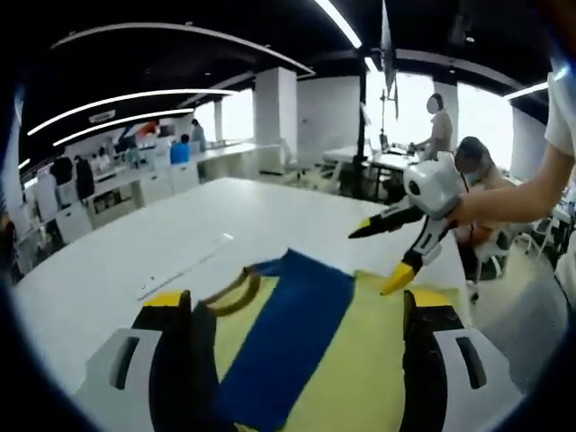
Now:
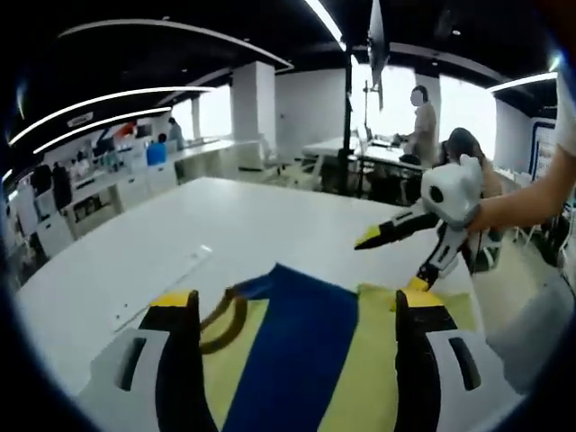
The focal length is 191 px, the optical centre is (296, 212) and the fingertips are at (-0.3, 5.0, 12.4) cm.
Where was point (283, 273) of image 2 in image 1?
[293, 257]
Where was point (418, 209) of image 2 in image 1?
[403, 204]
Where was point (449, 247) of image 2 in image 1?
[431, 235]
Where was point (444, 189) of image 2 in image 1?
[420, 182]
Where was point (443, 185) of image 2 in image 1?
[419, 179]
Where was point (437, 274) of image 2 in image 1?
[421, 261]
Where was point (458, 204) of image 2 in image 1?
[435, 196]
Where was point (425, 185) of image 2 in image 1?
[406, 181]
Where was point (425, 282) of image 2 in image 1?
[409, 267]
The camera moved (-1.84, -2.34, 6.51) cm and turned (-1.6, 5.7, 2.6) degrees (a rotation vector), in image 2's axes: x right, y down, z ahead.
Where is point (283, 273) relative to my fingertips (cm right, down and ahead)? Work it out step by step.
Match in image 1: (293, 257)
Lens distortion: small
With the camera's turn undone = (293, 257) rotated by (1.6, -5.7, -2.6) degrees = (276, 252)
Parallax in y = 252 - 273 = -21 px
Pixels from centre = 252 - 212 = 40 px
Depth = (focal length · move down - pixels from centre · move ahead) / parallax = (191 · (-2.34) - 40 · 6.51) / (-21) = (-446.94 - 260.4) / (-21) = -707.34 / (-21) = 33.7 cm
Right of the camera ≈ -2.4 cm
Down from the camera ≈ 11.3 cm
Offset = (right, down, depth) - fingertips = (-2.4, 11.3, 33.7) - (-0.3, 5.0, 12.4) = (-2.1, 6.3, 21.3) cm
Between the fingers? no
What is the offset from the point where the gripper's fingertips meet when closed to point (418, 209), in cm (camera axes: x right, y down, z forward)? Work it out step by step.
Match in image 1: (403, 204)
Lens distortion: too large to triangulate
Depth by eye ≈ 23.7 cm
Right of the camera ≈ 17.7 cm
Down from the camera ≈ -0.4 cm
Offset = (right, down, depth) - fingertips = (17.7, -0.4, 23.7) - (-0.3, 5.0, 12.4) = (18.0, -5.4, 11.3) cm
Between the fingers? no
